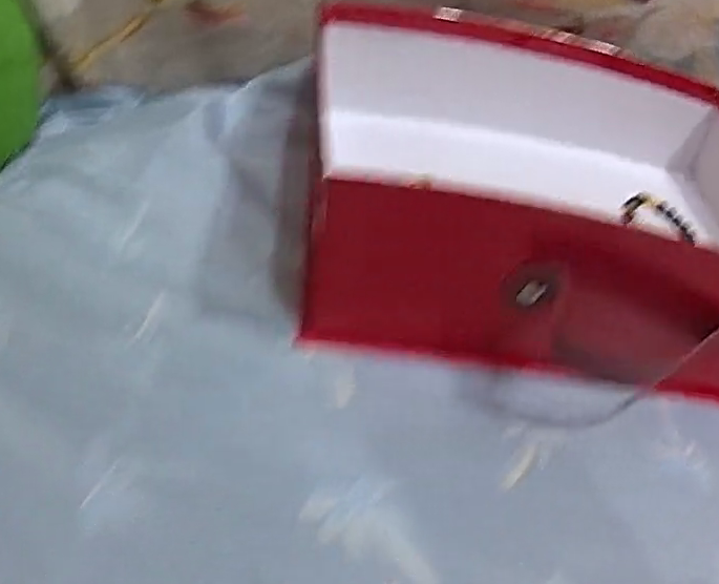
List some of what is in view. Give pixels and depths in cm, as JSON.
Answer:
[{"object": "open red cardboard box", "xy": [562, 279], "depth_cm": 27.7}, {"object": "pale blue bedspread", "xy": [110, 489], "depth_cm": 21.2}]

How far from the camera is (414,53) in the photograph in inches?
17.96

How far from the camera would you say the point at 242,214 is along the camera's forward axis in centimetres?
36.9

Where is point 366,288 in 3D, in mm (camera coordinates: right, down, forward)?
(3, -2, 287)

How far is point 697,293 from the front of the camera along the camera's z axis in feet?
0.921

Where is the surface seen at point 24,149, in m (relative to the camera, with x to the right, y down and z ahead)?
(-0.239, -0.117, 0.429)

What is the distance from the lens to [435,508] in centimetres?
23.4

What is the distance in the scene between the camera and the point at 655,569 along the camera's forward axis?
0.227m

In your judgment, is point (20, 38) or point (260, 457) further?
point (20, 38)

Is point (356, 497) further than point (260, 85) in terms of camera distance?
No

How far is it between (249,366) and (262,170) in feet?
0.541

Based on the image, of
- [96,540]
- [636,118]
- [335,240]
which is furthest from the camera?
[636,118]

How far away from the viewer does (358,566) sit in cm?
20.6

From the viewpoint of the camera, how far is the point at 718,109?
46.5 cm

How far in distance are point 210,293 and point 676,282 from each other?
22.7 cm

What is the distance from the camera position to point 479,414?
0.926 ft

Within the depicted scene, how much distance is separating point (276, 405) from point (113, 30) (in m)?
0.356
